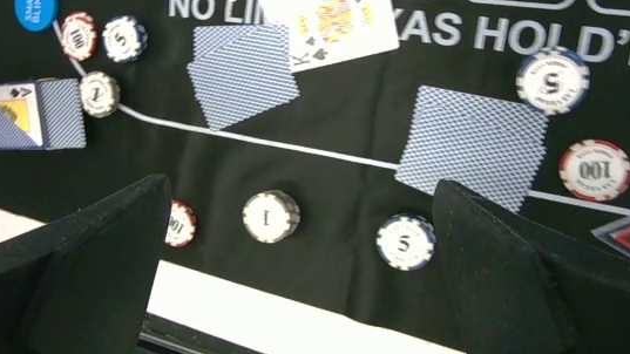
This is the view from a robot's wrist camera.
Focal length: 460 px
**Relative to my fingertips, how far to the side is the red-edged chip at x=181, y=230?
a. right: 11.2 cm
b. left: 11.2 cm**
b

**Estimate how far the blue disc at x=35, y=4 sits to the left or right of the gripper tips.
a. left: 26.1 cm
b. right: 26.1 cm**
a

**How far are you from the poker chip at x=593, y=168? Measure from the fingertips.
a. 23.8 cm
b. 43.9 cm**
a

**How far in the gripper's pointing direction does the blue disc at x=35, y=4 lie beyond the fingertips?
a. 17.3 cm
b. 29.2 cm**
b

